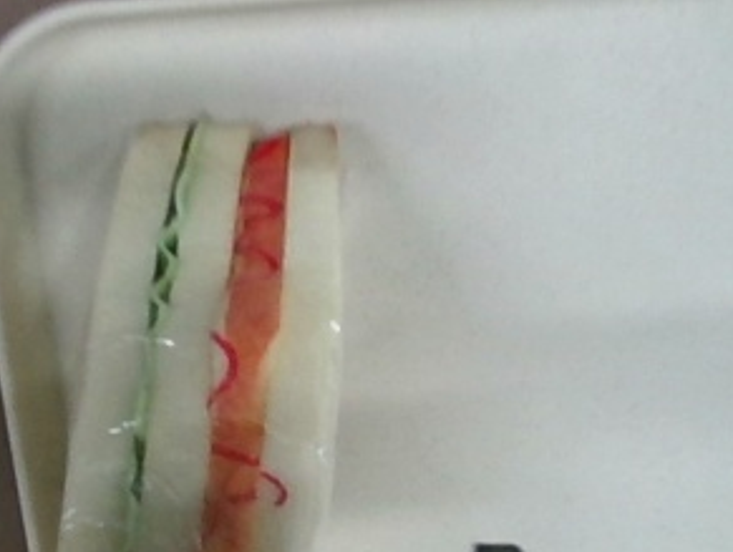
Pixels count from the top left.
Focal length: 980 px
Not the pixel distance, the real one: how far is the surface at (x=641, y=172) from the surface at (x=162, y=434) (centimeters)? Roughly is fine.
13 centimeters
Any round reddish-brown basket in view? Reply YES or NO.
NO
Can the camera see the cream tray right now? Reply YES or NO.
YES
